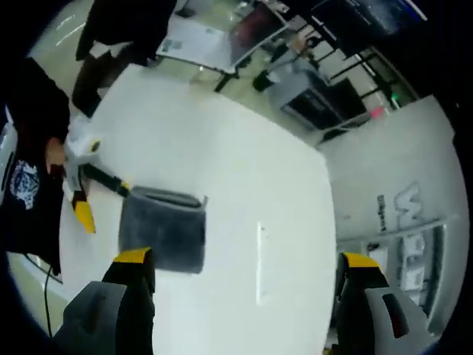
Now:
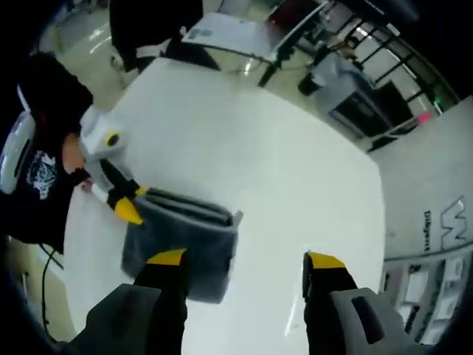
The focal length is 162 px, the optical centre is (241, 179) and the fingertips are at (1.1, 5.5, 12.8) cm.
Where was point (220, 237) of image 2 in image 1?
[194, 217]
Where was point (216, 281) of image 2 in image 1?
[196, 250]
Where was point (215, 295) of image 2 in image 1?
[195, 265]
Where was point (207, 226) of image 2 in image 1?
[183, 209]
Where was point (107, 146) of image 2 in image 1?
[91, 152]
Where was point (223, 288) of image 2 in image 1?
[201, 258]
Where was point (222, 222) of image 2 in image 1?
[193, 205]
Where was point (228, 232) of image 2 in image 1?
[199, 212]
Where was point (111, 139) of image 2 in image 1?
[94, 145]
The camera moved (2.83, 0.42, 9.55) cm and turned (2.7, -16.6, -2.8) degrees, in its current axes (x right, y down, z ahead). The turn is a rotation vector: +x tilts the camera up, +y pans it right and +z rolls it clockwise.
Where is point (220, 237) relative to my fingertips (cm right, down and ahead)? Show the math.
In image 1: (194, 217)
Lens distortion: too large to triangulate
Depth by eye ≈ 22.7 cm
Right of the camera ≈ -3.0 cm
Down from the camera ≈ 8.6 cm
Offset = (right, down, depth) - fingertips = (-3.0, 8.6, 22.7) - (1.1, 5.5, 12.8) = (-4.1, 3.1, 9.9) cm
Would the fingertips close on that exact spot? no
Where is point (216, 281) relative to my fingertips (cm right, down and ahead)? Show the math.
In image 1: (196, 250)
Lens distortion: too large to triangulate
Depth by eye ≈ 21.5 cm
Right of the camera ≈ -3.9 cm
Down from the camera ≈ 15.9 cm
Offset = (right, down, depth) - fingertips = (-3.9, 15.9, 21.5) - (1.1, 5.5, 12.8) = (-5.0, 10.4, 8.7) cm
Would the fingertips close on that exact spot? no
